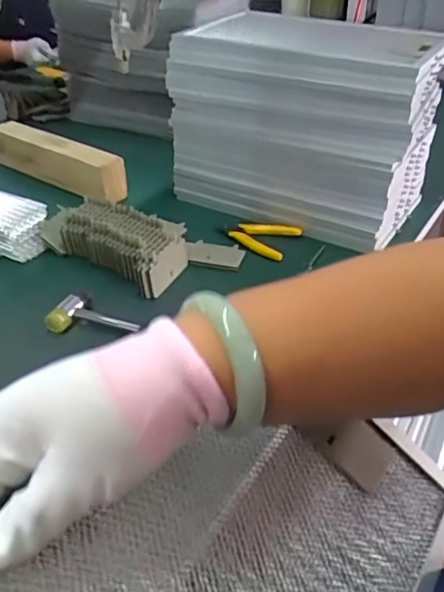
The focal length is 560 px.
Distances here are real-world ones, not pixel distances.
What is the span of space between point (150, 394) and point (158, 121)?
3.070 ft

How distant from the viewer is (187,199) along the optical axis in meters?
0.85

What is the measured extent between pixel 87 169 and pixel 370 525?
66.3 centimetres

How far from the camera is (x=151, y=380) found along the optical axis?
23.4 cm

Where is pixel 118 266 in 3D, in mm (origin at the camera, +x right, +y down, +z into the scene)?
(-126, -36, 691)

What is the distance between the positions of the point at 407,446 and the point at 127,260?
41.7cm

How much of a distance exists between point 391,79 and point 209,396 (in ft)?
1.66

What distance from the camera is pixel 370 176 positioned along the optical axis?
69.4 cm

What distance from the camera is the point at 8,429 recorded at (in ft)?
0.76

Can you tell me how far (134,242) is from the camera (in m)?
0.68

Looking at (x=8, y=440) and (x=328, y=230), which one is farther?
(x=328, y=230)

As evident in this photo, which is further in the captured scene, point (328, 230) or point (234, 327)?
point (328, 230)

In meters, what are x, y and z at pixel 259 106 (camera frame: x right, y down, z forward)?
(0.048, -0.241, 0.714)

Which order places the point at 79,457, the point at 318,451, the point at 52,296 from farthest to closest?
the point at 52,296 > the point at 318,451 > the point at 79,457

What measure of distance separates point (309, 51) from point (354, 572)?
21.41 inches

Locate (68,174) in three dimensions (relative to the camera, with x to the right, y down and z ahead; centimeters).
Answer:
(-23.5, -18.7, 87.2)

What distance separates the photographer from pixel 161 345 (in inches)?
9.61

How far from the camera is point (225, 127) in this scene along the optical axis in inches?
29.90

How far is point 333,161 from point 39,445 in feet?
1.87

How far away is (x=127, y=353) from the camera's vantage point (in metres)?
0.25

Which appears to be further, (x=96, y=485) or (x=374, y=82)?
(x=374, y=82)

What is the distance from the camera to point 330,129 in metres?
0.69

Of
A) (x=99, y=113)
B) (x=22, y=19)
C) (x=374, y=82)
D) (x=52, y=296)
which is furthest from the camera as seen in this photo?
(x=22, y=19)
